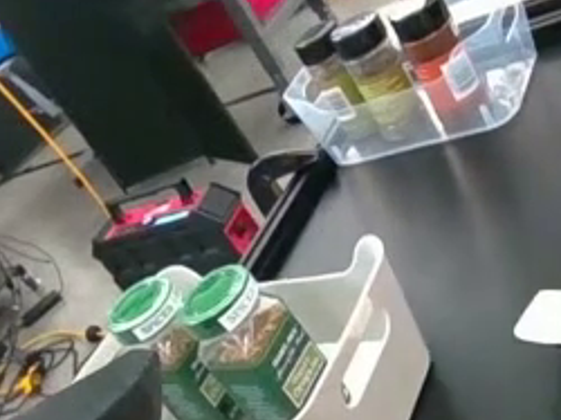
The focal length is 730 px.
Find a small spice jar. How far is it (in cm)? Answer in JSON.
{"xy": [335, 95], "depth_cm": 63.4}
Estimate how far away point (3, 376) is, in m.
2.84
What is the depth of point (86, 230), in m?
3.62
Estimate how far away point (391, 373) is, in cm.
37.7
